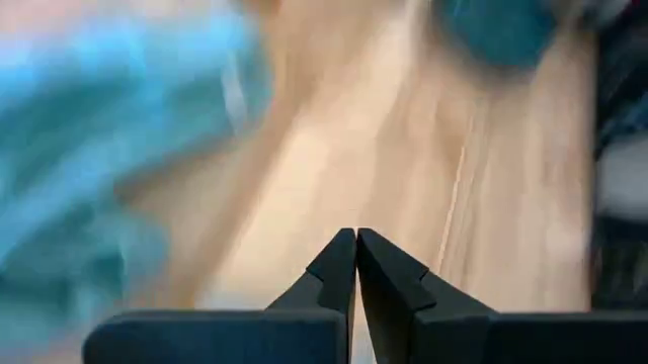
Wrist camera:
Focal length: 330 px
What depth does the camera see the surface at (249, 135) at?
Along the camera's viewing axis, the surface at (249, 135) is 310 mm out.
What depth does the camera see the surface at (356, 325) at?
Along the camera's viewing axis, the surface at (356, 325) is 285 mm out.
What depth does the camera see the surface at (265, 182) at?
Along the camera's viewing axis, the surface at (265, 182) is 300 mm out.
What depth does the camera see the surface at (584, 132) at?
Along the camera's viewing axis, the surface at (584, 132) is 497 mm out.
